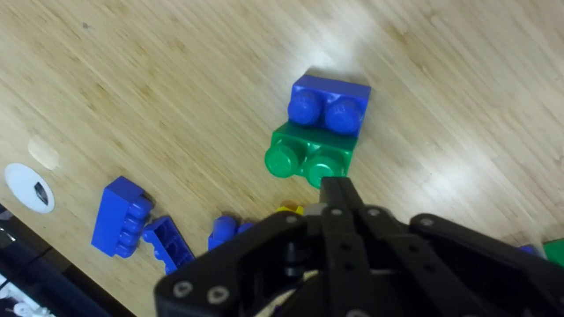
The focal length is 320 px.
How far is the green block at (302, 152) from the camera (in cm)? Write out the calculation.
True span ≈ 6.2 cm
Edges: (270, 144), (349, 165)
Span in the image = √((349 - 270)² + (165 - 144)²) = 82 px
Depth = focal length · true span / span in the image = 320 · 6.2 / 82 = 24.2 cm
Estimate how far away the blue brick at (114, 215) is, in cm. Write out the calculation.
True span ≈ 6.3 cm
Edges: (98, 209), (142, 226)
Span in the image = √((142 - 98)² + (226 - 209)²) = 47 px
Depth = focal length · true span / span in the image = 320 · 6.3 / 47 = 42.9 cm
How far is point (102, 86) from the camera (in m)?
0.375
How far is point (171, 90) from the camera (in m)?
0.350
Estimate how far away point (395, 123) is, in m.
0.294
